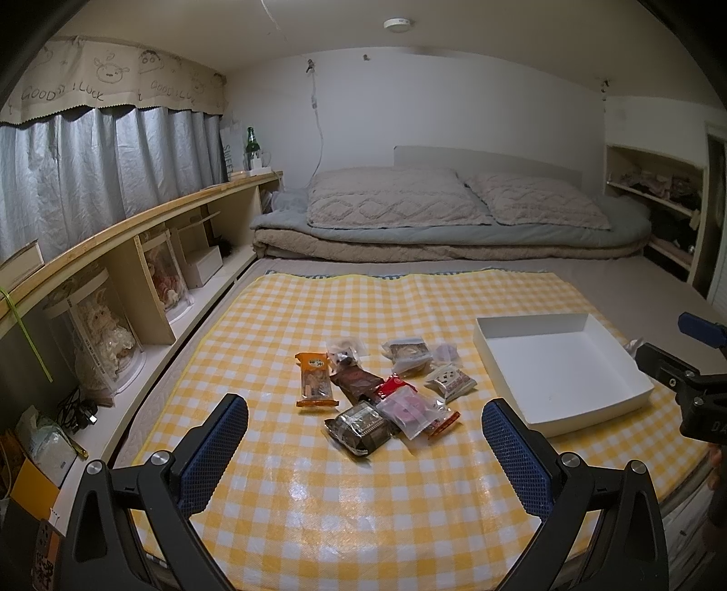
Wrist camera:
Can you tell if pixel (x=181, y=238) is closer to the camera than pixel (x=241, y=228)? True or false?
True
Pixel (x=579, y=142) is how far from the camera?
1049 millimetres
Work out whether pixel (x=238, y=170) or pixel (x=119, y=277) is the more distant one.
Pixel (x=238, y=170)
